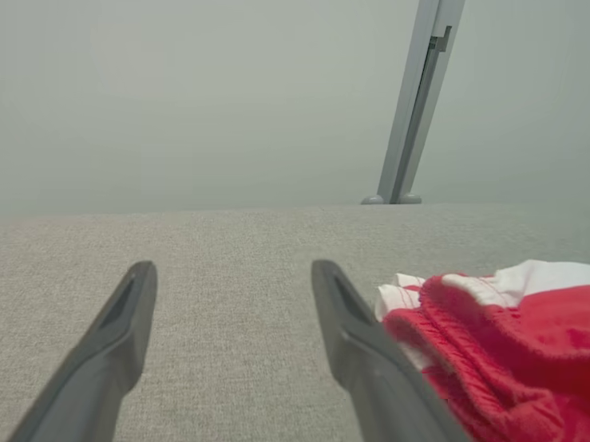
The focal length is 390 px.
Input: Measure how far the grey metal post @ 418,75 and the spot at pixel 231,17 are from each other.
Output: Roughly 29.5 centimetres.
Input: How far is the spot at pixel 287,14 from where the picture was taken?
Output: 54.8 centimetres or so.
Input: What's the length of the vector from the spot at pixel 408,306 to the spot at pixel 494,326?
Output: Around 5.5 centimetres.
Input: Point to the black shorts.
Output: I'd need a view that shows the black shorts, and this one doesn't.
